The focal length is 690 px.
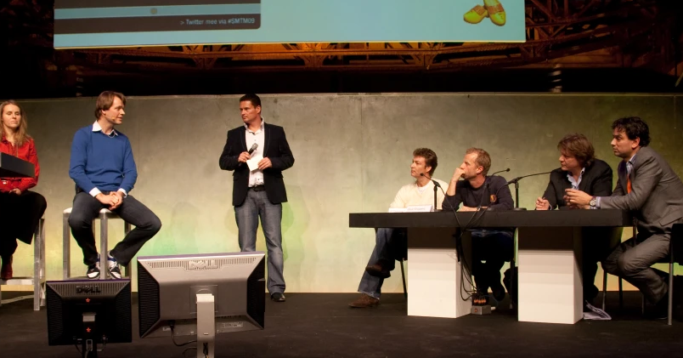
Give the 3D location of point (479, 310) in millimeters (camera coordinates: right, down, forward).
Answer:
(875, 835, 4403)

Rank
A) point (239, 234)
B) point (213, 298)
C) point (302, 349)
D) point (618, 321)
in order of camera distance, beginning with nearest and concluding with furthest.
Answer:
point (213, 298)
point (302, 349)
point (618, 321)
point (239, 234)

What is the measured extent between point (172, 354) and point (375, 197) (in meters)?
3.10

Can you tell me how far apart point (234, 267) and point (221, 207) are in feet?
11.0

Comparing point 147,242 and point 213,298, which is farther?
point 147,242

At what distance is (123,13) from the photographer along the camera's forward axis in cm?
551

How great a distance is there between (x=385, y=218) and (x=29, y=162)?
231cm

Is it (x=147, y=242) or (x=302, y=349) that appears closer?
(x=302, y=349)

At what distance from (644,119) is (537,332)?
306 centimetres

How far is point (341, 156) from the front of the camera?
602 cm

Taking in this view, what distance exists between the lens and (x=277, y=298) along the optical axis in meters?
5.18

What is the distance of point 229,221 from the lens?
19.7 feet

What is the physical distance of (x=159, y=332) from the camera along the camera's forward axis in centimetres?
267

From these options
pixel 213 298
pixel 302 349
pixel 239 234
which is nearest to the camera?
pixel 213 298

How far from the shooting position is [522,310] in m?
4.13

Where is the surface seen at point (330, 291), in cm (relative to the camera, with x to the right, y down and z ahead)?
(-9, 97, 597)

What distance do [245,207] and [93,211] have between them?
1.14 m

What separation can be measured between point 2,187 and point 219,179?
5.95 ft

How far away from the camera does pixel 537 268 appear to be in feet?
13.5

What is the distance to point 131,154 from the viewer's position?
491 centimetres

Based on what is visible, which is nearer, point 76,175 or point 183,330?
point 183,330

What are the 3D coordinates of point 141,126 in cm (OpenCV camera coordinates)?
(-175, -46, 606)

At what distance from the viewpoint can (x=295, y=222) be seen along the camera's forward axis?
6.01 m
